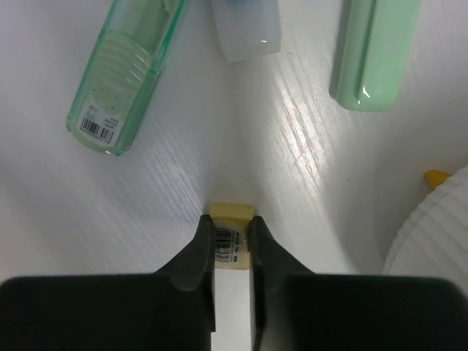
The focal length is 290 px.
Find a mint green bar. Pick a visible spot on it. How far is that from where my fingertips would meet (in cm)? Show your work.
Where the fingertips would meet: at (233, 220), depth ~ 14.9 cm
Mint green bar: at (382, 25), depth ~ 10.0 cm
Forward = object depth - fingertip depth = 10.0 - 14.9 = -4.9 cm
Right of the fingertips ~ 5.3 cm
Down from the fingertips ~ -7.6 cm
Distance = sqrt(forward**2 + right**2 + down**2) = sqrt((-4.9)**2 + 5.3**2 + (-7.6)**2) = 10.5 cm
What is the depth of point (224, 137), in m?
0.13
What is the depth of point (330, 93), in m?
0.12
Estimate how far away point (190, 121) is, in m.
0.13
